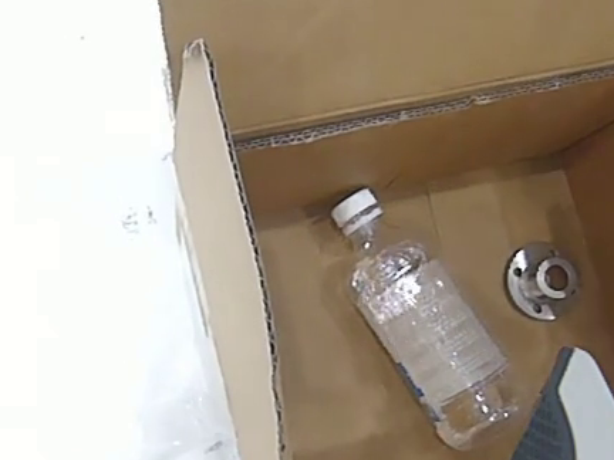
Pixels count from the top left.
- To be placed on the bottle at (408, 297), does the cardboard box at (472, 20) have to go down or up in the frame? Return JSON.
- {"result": "down"}
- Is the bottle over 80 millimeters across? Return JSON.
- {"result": false}
